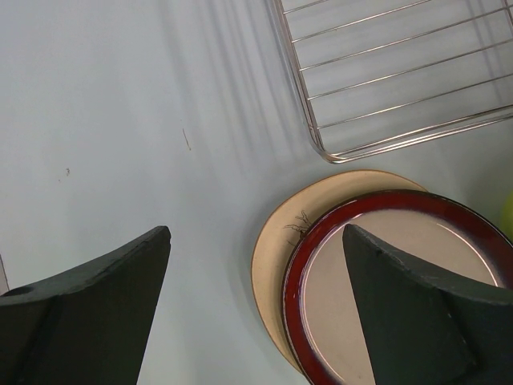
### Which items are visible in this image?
A wire rack, a dark-red-rimmed round dish, a tan round item, part of a yellow-green object and two dark gripper fingers.

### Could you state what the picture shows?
The picture shows a robotic gripper above a pale surface holding a metal wire rack and two overlapping round, plate-like items.

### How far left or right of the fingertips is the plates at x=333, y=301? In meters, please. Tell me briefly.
About 0.071 metres right.

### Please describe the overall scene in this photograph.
A pale, smooth surface is seen from above, with a metal wire rack at the upper right. Below the rack, a round dish with a dark red rim overlaps a tan round item, and a small part of a yellow-green object appears at the right edge. Two dark gripper fingers extend into the view from the bottom.

